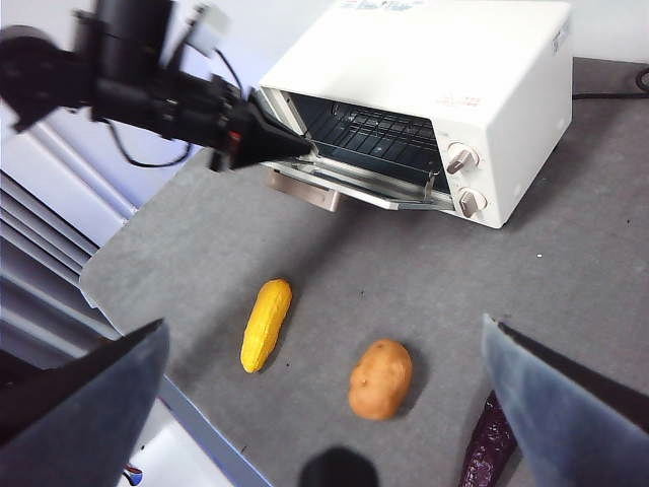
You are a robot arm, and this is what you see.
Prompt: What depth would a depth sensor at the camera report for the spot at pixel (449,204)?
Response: The spot at pixel (449,204) lies at roughly 60.3 centimeters from the camera.

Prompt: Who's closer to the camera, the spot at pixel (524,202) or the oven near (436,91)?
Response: Looking at the spot at pixel (524,202) and the oven near (436,91), the camera sits closer to the oven near (436,91).

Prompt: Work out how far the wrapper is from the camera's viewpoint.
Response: There isn't a wrapper in this view.

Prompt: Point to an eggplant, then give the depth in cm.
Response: (492,446), 43.9 centimeters

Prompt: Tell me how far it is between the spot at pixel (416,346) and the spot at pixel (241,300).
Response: The 3D distance between the spot at pixel (416,346) and the spot at pixel (241,300) comes to 28.0 centimeters.

